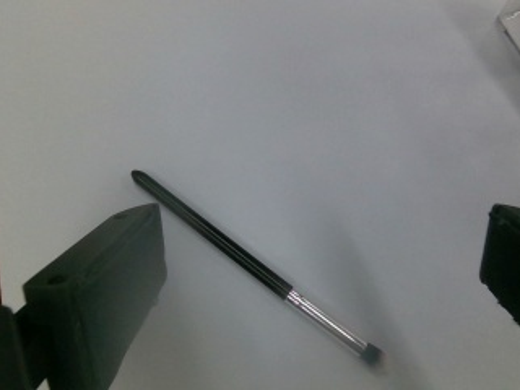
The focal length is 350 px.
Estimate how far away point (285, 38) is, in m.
0.213
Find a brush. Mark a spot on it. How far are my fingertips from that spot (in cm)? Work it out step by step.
Where the fingertips would meet: pixel (318, 214), depth ≈ 11.2 cm
Brush: pixel (223, 242), depth ≈ 17.0 cm
Ahead = object depth - fingertip depth = 17.0 - 11.2 = 5.8 cm
Right of the fingertips ≈ -4.1 cm
Down from the fingertips ≈ 1.7 cm
Straight-line distance = √(ahead² + right² + down²) = √(5.8² + (-4.1)² + 1.7²) = 7.3 cm
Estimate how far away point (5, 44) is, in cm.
21.5
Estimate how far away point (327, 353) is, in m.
0.158
